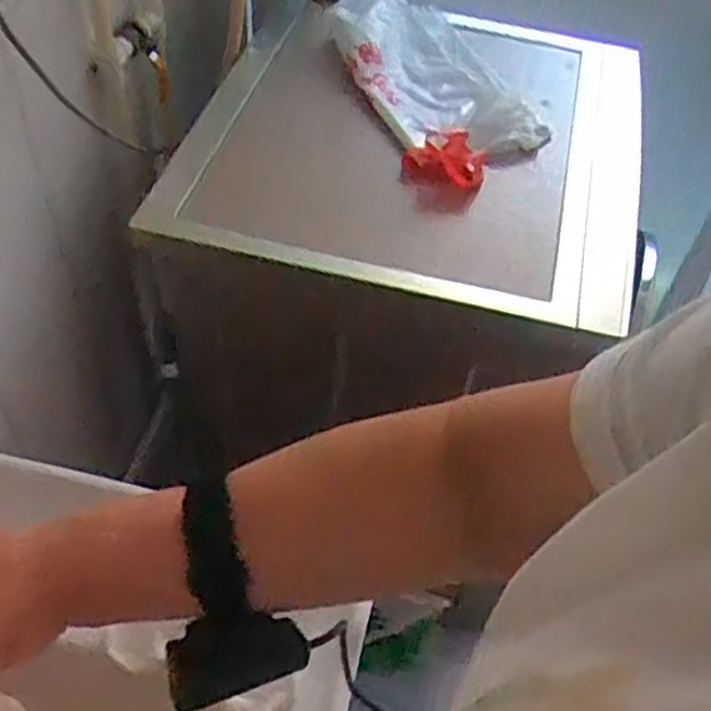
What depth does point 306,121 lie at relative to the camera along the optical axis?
108.2 cm

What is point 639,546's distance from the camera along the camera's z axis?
0.757 feet

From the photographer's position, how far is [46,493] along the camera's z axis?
0.714 m

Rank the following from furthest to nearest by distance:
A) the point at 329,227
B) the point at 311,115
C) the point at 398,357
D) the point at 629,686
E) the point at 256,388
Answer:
the point at 329,227, the point at 311,115, the point at 256,388, the point at 398,357, the point at 629,686

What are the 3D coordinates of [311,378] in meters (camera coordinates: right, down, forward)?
(-0.051, 0.027, 0.915)

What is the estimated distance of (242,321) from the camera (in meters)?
0.911

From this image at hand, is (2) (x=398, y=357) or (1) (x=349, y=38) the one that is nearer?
(2) (x=398, y=357)

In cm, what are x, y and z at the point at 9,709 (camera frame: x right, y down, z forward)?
(-19.3, 19.7, 44.1)

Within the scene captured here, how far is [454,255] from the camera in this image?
3.679ft

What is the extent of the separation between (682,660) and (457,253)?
37.06 inches

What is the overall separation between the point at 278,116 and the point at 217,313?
0.354 meters

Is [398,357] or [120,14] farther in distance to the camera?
[120,14]

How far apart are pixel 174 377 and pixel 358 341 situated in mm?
290

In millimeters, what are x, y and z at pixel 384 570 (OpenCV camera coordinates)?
(15, 108, 391)

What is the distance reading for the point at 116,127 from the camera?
112.5 centimetres

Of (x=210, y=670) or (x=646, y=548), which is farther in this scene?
(x=210, y=670)

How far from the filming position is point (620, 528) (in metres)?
0.240

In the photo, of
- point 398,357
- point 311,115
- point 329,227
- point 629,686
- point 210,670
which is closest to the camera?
point 629,686

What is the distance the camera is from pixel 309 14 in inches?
44.62

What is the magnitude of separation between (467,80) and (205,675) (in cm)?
91.4

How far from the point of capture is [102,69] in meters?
1.028

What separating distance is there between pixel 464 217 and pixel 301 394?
0.322m

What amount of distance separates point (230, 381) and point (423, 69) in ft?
1.702
